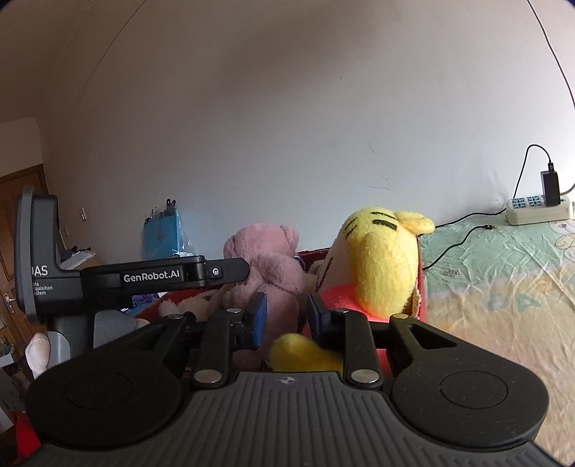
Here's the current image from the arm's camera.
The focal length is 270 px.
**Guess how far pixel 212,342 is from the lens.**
~7.2 cm

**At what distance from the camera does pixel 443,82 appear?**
~48.1 cm

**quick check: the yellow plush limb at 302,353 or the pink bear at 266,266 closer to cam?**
the yellow plush limb

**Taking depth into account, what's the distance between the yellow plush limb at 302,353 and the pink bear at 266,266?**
~10.2 cm

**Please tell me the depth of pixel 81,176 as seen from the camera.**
~128.4 cm

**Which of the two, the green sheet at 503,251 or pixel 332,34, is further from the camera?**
pixel 332,34

